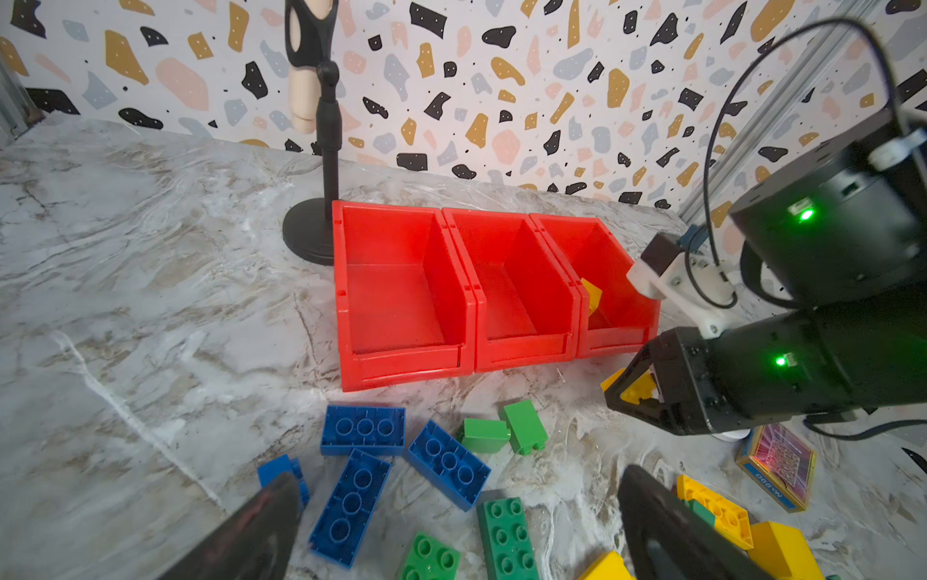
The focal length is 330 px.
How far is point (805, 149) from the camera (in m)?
0.606
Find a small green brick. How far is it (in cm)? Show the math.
Pixel: (484, 436)
Edges: (457, 434), (509, 438)
Size in the image = sqrt((509 - 457)^2 + (438 - 434)^2) = 52 px
Actual size: about 4.5 cm
Depth = focal length * actual size / size in the image = 330 * 4.5 / 52 = 28.6 cm
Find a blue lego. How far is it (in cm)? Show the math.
Pixel: (439, 457)
Edges: (415, 438), (480, 492)
Size in the image = sqrt((480 - 415)^2 + (492 - 438)^2) = 85 px
Actual size: about 6.6 cm
Depth = focal length * actual size / size in the image = 330 * 6.6 / 85 = 25.6 cm
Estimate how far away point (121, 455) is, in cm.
22.9
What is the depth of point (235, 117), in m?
0.495
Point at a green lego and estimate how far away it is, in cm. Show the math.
Pixel: (507, 548)
Edges: (484, 546), (529, 537)
Size in the image = sqrt((529 - 484)^2 + (546 - 537)^2) = 46 px
Actual size: about 3.5 cm
Depth = focal length * actual size / size in the image = 330 * 3.5 / 46 = 25.1 cm
